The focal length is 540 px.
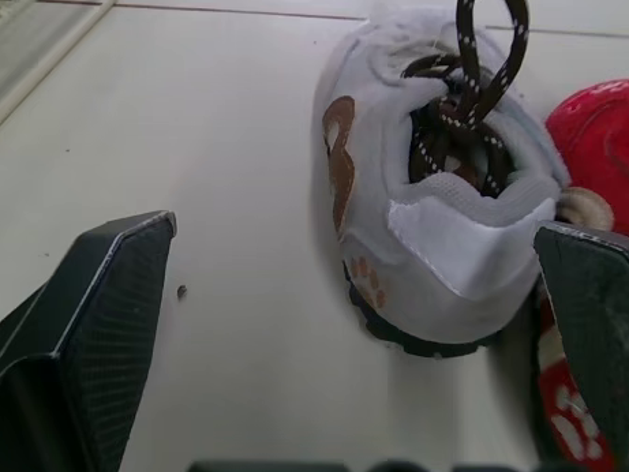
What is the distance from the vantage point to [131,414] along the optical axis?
7.9 centimetres

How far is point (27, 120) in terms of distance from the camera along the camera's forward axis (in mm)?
230

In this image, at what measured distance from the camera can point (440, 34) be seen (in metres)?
0.18

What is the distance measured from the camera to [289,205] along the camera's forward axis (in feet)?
0.64

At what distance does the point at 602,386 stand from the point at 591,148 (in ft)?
0.34

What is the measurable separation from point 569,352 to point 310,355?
8.4cm

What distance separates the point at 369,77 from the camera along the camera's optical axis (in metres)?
0.17

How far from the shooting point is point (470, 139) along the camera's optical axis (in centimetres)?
14.7

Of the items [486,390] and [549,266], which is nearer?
[549,266]

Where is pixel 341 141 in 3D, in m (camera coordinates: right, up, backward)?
(0.008, 0.029, -0.161)

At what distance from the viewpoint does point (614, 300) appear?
3.05 inches

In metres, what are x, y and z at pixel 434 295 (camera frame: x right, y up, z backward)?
(0.029, -0.015, -0.133)

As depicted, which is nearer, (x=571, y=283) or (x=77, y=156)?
(x=571, y=283)

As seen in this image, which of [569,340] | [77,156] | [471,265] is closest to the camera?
[569,340]

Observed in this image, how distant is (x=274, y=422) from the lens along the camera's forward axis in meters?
0.15

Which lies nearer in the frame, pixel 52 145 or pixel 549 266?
pixel 549 266

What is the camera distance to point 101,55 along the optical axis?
259mm

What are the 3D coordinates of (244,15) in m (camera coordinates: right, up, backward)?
(-0.037, 0.117, -0.278)

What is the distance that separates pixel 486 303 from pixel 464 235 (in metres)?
0.02

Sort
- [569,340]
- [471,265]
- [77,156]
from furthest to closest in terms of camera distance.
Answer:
[77,156], [471,265], [569,340]

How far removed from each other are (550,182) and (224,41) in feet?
0.61

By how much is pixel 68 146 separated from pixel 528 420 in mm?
198

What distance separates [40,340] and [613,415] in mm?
77
